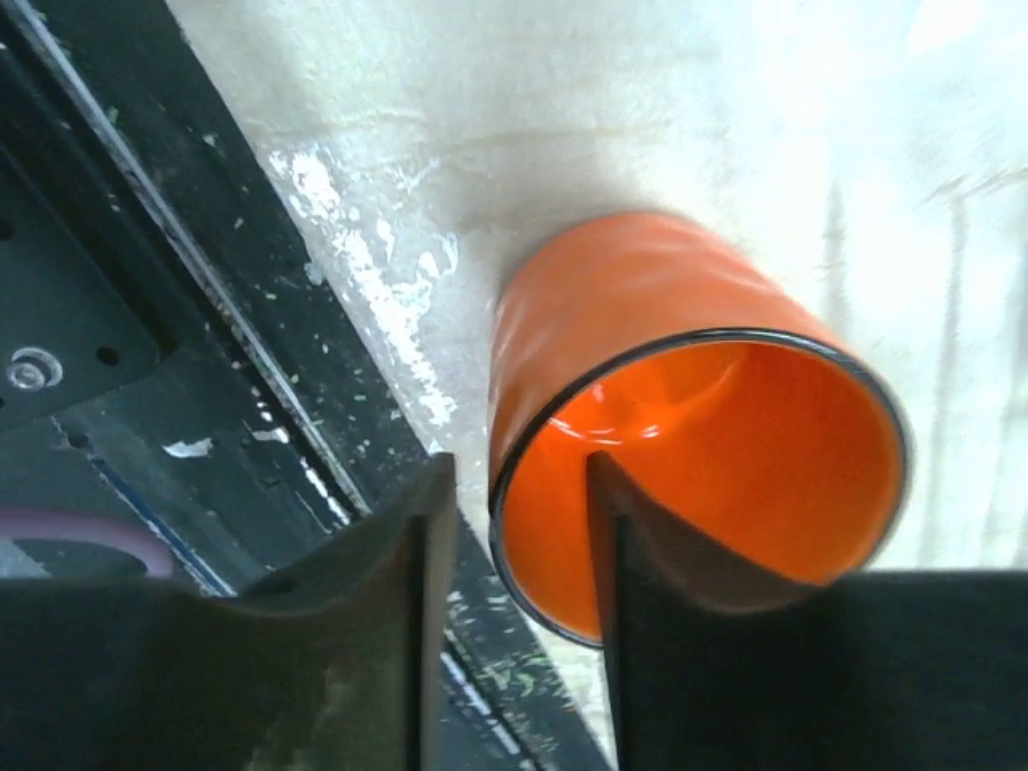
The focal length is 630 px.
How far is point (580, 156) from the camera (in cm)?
17.2
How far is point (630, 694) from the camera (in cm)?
8.6
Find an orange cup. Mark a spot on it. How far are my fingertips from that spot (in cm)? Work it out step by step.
Where the fingertips would meet: pixel (519, 461), depth ≈ 15.0 cm
Orange cup: pixel (648, 349), depth ≈ 10.7 cm
Forward = object depth - fingertip depth = 10.7 - 15.0 = -4.3 cm
Right of the fingertips ≈ 2.2 cm
Down from the fingertips ≈ -2.3 cm
Distance = sqrt(forward^2 + right^2 + down^2) = sqrt((-4.3)^2 + 2.2^2 + (-2.3)^2) = 5.3 cm
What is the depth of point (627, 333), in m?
0.113
